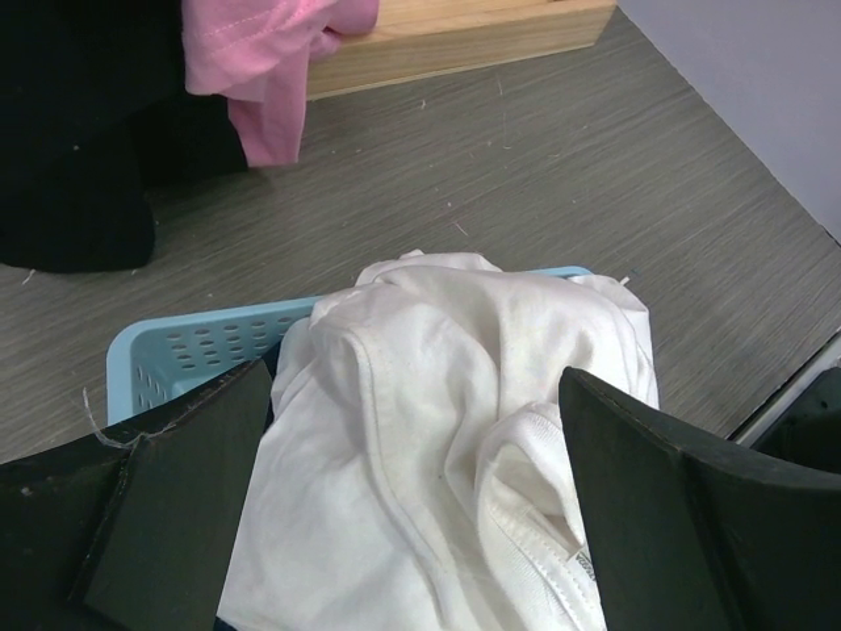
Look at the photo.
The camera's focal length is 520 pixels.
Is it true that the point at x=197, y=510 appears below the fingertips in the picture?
Yes
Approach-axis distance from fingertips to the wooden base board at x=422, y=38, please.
Roughly 39.7 centimeters
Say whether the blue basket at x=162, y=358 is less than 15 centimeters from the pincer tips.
No
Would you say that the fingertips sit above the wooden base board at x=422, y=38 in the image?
No
